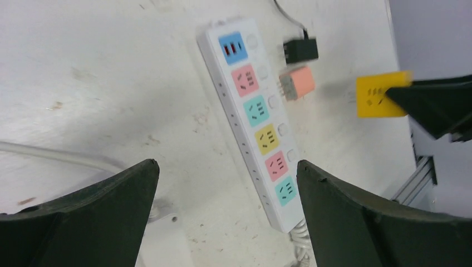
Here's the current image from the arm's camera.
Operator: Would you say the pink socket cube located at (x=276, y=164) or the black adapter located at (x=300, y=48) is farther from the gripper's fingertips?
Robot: The black adapter
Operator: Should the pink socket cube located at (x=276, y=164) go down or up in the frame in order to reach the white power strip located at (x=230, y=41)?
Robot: Up
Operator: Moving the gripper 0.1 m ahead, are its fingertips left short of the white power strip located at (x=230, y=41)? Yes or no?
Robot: Yes
